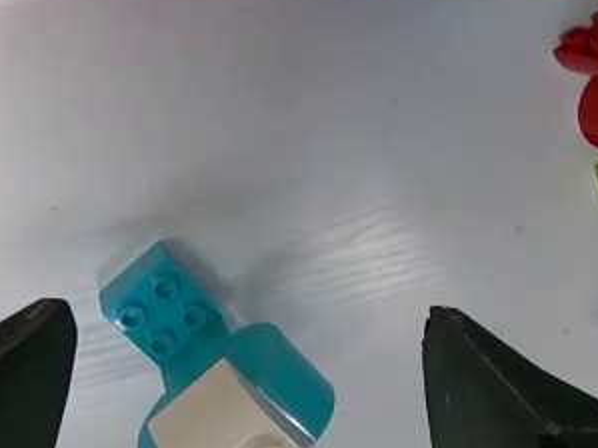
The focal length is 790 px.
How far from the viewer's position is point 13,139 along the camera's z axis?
0.901 ft

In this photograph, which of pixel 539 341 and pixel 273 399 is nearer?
pixel 273 399

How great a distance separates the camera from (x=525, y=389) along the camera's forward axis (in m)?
0.100

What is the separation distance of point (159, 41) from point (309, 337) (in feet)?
0.450

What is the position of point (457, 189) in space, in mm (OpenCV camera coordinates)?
(66, -15, 333)

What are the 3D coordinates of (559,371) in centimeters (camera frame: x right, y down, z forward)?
(12.5, 7.1, 38.1)

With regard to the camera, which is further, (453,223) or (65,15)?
(453,223)

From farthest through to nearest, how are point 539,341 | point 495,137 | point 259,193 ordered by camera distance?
point 539,341
point 495,137
point 259,193

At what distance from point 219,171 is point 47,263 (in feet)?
0.241

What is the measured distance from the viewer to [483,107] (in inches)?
12.79

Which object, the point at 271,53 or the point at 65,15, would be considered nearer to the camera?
the point at 65,15

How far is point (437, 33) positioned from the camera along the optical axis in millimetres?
309

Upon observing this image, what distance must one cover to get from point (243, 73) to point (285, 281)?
87 millimetres

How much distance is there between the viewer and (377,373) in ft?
1.150

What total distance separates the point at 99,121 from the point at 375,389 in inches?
6.67

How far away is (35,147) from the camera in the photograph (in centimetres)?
27.8

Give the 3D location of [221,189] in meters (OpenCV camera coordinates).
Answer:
(-0.030, -0.013, 0.302)

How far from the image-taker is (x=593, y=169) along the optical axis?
35.0cm

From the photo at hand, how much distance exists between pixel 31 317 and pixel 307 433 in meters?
0.144

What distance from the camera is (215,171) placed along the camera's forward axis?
0.300 meters

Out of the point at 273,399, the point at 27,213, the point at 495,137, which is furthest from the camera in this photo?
the point at 495,137

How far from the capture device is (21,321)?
13.0 cm

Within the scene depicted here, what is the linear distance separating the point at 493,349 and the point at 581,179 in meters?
0.255
